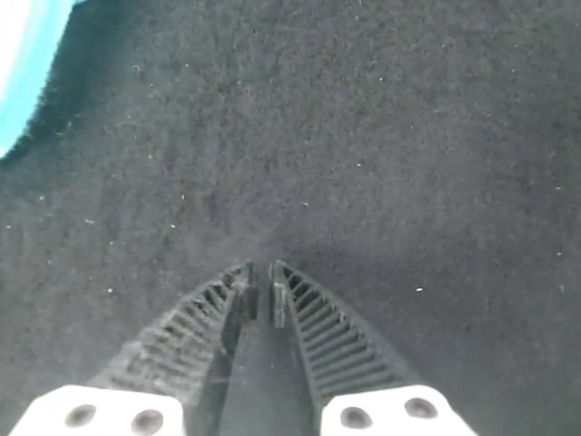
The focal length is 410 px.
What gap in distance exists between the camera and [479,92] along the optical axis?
0.476 ft

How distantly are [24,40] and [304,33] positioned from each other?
0.099 m

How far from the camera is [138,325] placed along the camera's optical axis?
0.135 metres

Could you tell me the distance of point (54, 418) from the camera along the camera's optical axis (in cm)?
7.4

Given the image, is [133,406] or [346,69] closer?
[133,406]

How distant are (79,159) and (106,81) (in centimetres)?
3.0

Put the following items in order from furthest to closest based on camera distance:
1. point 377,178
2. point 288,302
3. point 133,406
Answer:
point 377,178 → point 288,302 → point 133,406

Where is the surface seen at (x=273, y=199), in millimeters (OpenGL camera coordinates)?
(-4, 5, -143)

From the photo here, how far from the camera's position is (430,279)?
142 mm

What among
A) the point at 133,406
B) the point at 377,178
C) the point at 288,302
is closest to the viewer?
the point at 133,406

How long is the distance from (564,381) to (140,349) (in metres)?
0.137

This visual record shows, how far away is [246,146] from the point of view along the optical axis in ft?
0.479

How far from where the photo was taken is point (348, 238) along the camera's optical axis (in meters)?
0.143

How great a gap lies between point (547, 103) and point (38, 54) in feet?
0.590

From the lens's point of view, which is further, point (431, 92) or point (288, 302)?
point (431, 92)

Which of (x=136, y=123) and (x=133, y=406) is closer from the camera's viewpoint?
(x=133, y=406)

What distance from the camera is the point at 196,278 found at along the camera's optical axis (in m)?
0.136

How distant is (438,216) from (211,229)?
78 mm

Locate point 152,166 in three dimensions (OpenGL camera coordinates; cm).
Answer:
(-4.7, 1.6, -14.6)

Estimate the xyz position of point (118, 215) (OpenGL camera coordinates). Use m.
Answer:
(-0.058, -0.001, -0.144)

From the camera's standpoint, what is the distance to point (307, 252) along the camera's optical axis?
0.139 meters

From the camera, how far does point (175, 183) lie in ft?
0.476

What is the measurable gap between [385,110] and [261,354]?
0.307ft
